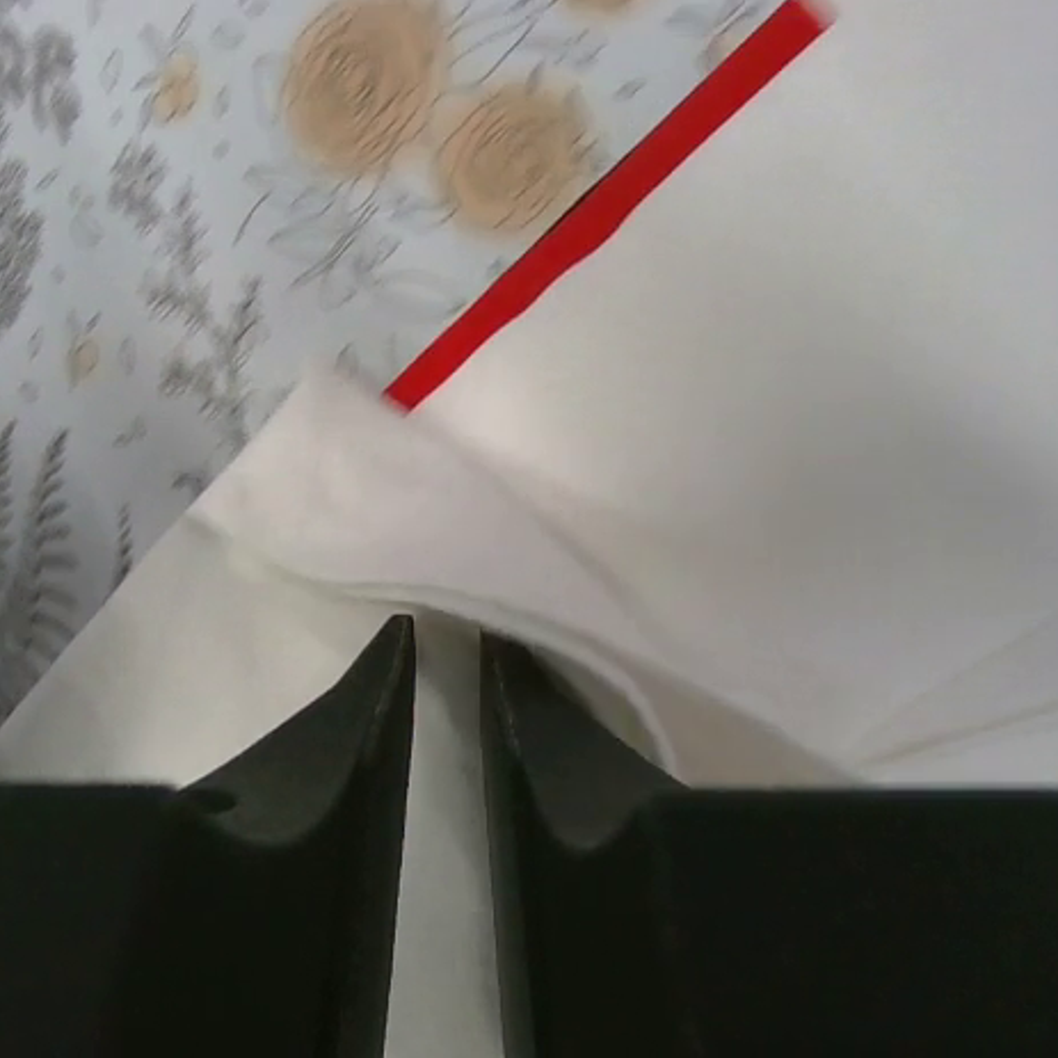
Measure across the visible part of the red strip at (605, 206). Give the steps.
Physical size ≈ 9.7 cm
Endpoints: (402, 403), (815, 5)
Apparent size = √((815 − 402)² + (403 − 5)²) = 574 px
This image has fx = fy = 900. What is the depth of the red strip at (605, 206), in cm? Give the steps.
Distance = focal length × physical size ÷ apparent size = 900 × 9.7 ÷ 574 = 15.2 cm
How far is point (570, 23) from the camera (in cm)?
16.4
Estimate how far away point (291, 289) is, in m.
0.190
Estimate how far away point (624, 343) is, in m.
0.156
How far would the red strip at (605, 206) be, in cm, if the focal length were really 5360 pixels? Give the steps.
Distance = focal length × physical size ÷ apparent size = 5360 × 9.7 ÷ 574 = 90.6 cm
